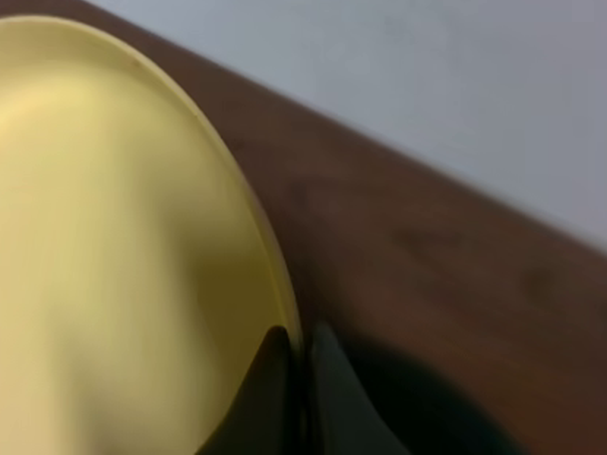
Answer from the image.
How much more must the gripper move forward for its fingers to be level with the wet yellow plate at (59, 293)? Give it in metres.
0.037
The wet yellow plate at (59, 293), left or right of the fingertips, and how much? Give it in metres. Count right as positive.
-0.064
